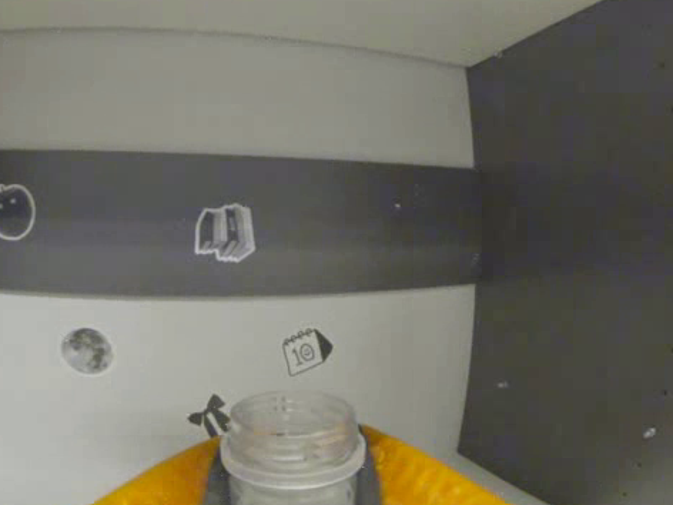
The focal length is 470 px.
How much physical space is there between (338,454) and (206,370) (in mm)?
244

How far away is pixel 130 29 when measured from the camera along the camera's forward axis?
0.296 m

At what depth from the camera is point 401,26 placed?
318 mm

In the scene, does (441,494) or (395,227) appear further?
(395,227)

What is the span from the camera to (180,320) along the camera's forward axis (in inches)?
12.81

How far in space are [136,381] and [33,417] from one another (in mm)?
101

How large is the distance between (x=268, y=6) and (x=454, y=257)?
0.282 m

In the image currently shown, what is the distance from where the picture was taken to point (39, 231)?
0.285 metres

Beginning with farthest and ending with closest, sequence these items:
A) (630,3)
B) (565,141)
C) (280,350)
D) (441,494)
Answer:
(280,350) → (565,141) → (630,3) → (441,494)

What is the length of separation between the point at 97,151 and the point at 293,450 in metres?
0.285

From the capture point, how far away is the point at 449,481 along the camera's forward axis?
0.366 feet

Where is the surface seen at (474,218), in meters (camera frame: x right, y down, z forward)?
(0.127, -0.032, 0.404)

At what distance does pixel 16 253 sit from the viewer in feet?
0.918

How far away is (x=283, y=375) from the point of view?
1.163 feet

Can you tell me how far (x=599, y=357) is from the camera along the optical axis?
10.87 inches

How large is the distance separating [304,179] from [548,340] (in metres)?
0.242

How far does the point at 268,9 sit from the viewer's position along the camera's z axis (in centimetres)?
28.6

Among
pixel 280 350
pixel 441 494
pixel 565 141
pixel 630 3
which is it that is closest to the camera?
pixel 441 494

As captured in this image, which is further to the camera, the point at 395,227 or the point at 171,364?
the point at 395,227

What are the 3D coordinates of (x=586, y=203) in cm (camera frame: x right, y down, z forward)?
(18.0, -3.4, 28.9)

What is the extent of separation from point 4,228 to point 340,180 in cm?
26.8

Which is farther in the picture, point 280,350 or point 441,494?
point 280,350

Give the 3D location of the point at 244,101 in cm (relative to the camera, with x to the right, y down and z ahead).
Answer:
(-7.0, -13.3, 33.2)
